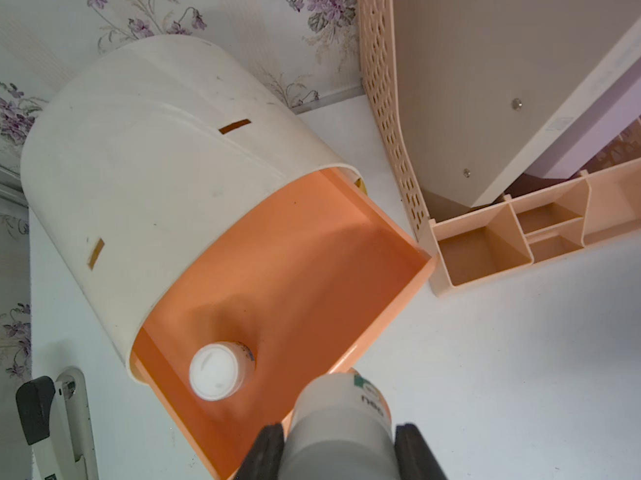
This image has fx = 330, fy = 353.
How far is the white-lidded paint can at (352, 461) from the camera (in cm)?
7.4
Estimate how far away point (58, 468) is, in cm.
36.9
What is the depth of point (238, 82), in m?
0.24
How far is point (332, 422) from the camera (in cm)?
7.8
